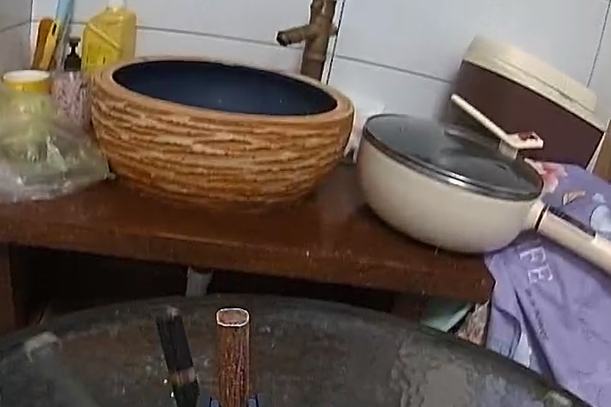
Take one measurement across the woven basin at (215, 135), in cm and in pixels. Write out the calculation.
Physical size ≈ 34.3 cm
Opposite edges: (92, 114), (341, 155)
Size in pixels = √((341 − 92)² + (155 − 114)²) = 252 px
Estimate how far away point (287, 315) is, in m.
0.566
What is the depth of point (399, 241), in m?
0.743
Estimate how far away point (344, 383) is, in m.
0.484
